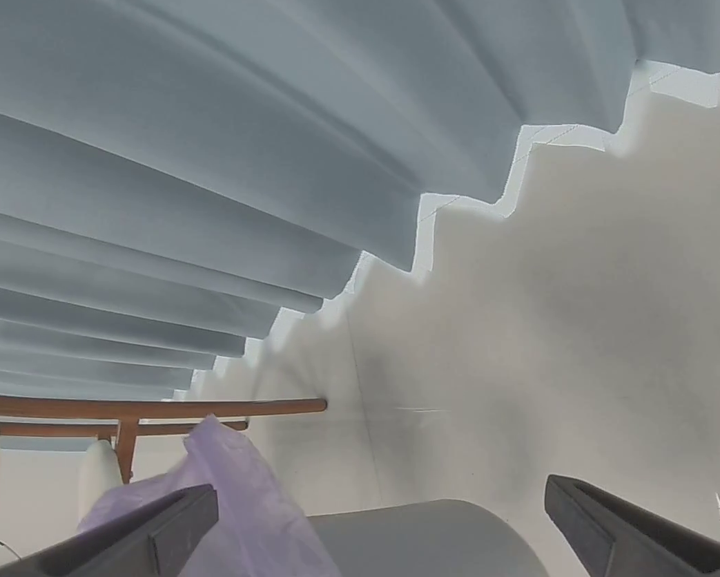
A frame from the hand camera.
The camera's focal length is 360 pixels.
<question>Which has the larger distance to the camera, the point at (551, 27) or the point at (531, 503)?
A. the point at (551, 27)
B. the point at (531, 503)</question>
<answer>B</answer>
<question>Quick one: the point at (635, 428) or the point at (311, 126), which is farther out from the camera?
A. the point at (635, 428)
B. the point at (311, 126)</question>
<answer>B</answer>
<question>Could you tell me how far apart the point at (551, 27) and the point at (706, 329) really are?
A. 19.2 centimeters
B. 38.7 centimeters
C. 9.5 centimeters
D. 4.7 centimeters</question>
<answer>B</answer>
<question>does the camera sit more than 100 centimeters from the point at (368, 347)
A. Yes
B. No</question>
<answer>B</answer>
